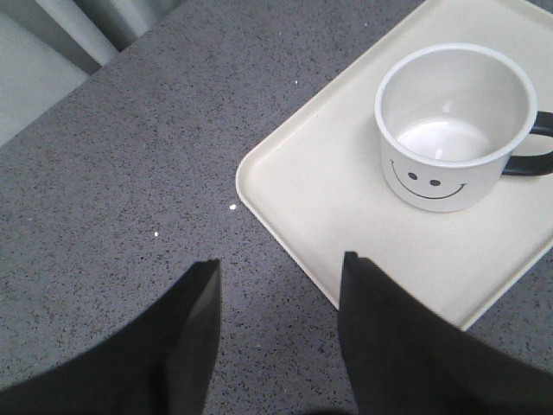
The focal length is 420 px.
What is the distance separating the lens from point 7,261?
16.19 inches

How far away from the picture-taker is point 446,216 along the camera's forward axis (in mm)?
324

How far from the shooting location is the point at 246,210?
14.68 inches

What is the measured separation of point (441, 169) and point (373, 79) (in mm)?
167

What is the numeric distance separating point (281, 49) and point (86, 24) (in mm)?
215

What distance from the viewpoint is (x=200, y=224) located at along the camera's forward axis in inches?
14.87

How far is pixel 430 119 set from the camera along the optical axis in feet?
1.126

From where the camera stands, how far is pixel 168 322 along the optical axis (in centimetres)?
8.2

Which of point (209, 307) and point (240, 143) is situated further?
point (240, 143)

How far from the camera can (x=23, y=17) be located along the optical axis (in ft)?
1.390

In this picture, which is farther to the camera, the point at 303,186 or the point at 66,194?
the point at 66,194

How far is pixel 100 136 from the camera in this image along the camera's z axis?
45.2 centimetres

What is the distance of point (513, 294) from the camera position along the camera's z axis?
0.962 ft

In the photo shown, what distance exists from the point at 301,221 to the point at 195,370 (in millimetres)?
266

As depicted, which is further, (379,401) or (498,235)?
(498,235)

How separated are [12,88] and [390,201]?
0.402 metres

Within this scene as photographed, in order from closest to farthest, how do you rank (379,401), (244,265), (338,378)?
(379,401) < (338,378) < (244,265)

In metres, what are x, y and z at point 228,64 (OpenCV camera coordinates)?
(-0.052, -0.132, 0.454)

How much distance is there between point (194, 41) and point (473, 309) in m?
0.386

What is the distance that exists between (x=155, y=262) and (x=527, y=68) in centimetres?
35.8

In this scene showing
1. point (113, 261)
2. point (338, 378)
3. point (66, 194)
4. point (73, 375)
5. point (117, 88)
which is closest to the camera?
point (73, 375)

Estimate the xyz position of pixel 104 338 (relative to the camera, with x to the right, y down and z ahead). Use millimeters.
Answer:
(-143, 124, 353)

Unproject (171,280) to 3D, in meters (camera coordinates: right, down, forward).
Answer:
(-0.090, 0.078, 0.361)
